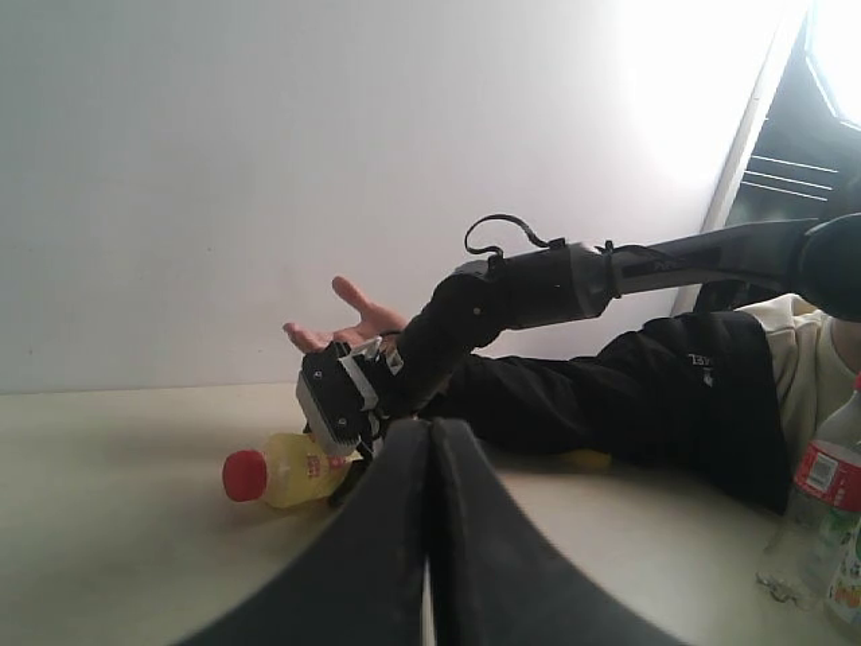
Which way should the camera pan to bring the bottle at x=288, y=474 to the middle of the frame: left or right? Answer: left
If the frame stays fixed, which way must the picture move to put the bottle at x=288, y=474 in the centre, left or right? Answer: right
